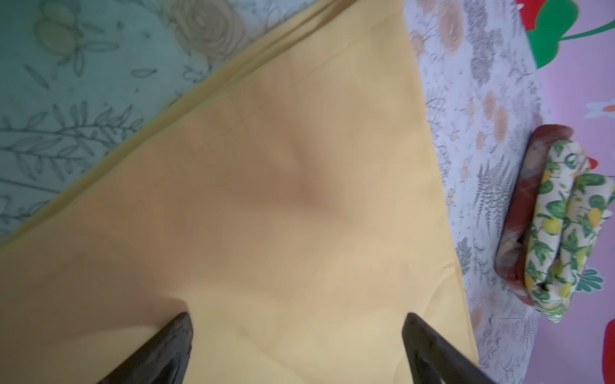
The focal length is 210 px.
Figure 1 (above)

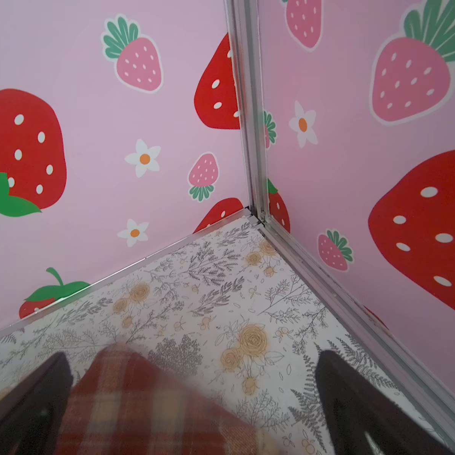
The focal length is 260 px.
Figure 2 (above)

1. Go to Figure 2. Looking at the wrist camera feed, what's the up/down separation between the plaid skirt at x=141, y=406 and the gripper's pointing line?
25 cm down relative to the gripper axis.
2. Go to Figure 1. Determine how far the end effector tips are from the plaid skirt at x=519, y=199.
About 37 cm from the plaid skirt at x=519, y=199.
